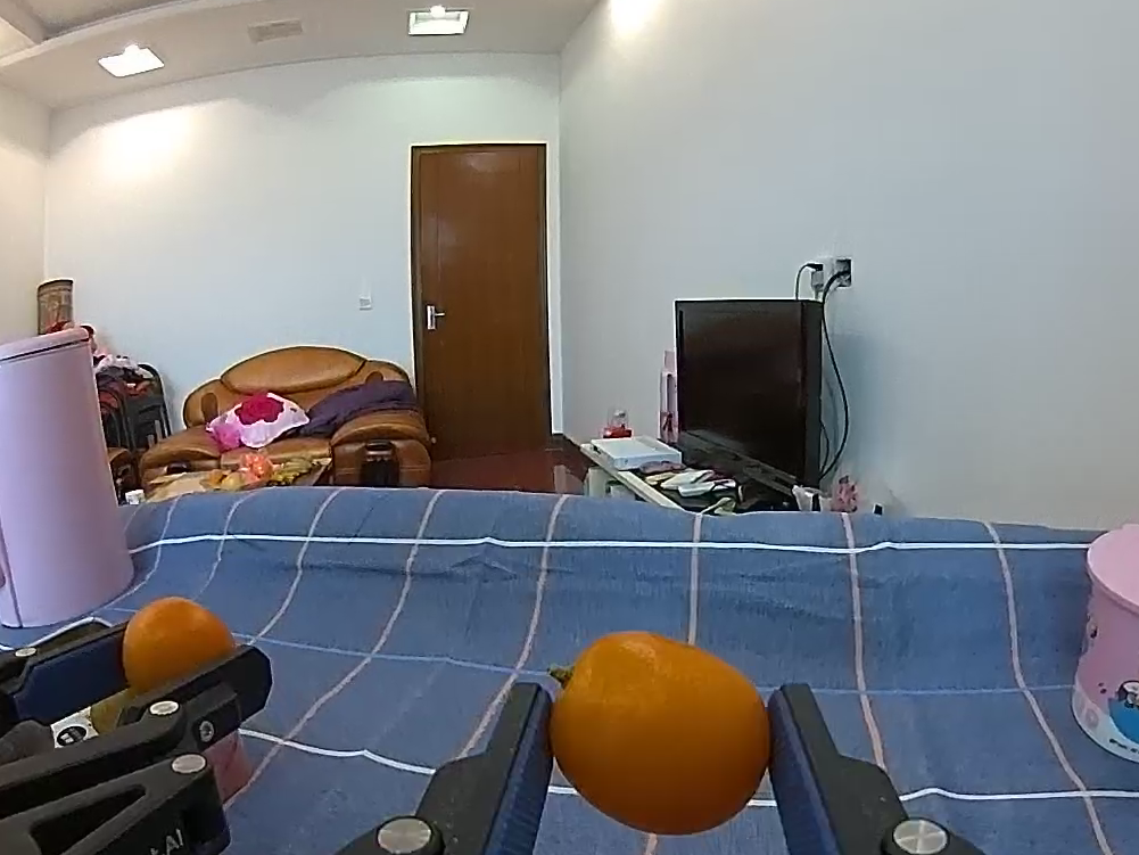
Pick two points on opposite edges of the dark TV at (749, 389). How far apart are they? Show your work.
Real size ≈ 47.3 cm
Edge pixels: (748, 300), (750, 478)
Size in pixels = √((750 - 748)² + (478 - 300)²) = 178 px
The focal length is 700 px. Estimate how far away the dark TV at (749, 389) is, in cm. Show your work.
Distance = focal length · real size / size in pixels = 700 · 47.3 / 178 = 186.0 cm
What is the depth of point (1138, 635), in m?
0.242
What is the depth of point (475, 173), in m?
3.992
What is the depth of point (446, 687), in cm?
34.0
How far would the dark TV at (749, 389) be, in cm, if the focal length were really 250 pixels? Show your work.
Distance = focal length · real size / size in pixels = 250 · 47.3 / 178 = 66.4 cm
